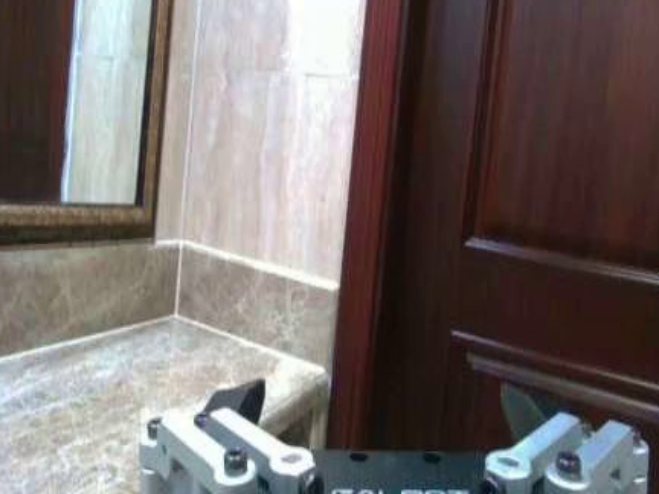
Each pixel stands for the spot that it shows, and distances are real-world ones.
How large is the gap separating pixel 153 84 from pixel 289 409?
519 millimetres

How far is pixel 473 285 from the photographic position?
35.06 inches

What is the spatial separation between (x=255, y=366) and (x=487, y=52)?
23.14 inches

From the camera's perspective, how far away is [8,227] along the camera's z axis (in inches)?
28.86

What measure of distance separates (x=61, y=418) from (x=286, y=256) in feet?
1.407

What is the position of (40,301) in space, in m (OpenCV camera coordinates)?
(-0.443, 0.062, 0.792)

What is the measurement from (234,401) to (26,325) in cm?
74.2

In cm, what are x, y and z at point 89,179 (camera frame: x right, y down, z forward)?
(-53.3, -11.5, 113.7)

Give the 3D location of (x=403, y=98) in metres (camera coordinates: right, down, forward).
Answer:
(0.134, -0.201, 0.877)

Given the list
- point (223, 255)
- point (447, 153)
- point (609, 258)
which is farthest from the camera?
point (223, 255)

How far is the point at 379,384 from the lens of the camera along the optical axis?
90.5cm

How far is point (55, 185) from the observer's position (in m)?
1.171

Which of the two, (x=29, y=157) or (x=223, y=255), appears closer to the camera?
(x=223, y=255)

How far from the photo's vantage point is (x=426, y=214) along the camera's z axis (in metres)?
0.925

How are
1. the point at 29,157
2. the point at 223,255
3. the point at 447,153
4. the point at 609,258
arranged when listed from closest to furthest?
the point at 609,258 → the point at 447,153 → the point at 223,255 → the point at 29,157

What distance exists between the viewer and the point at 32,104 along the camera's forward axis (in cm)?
113.5

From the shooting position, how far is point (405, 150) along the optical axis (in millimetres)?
900

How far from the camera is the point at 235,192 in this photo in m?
1.003

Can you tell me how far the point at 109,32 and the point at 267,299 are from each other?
24.06 inches

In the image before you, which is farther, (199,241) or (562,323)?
(199,241)

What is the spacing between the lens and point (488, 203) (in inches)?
34.73

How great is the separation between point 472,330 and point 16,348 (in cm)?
73.6
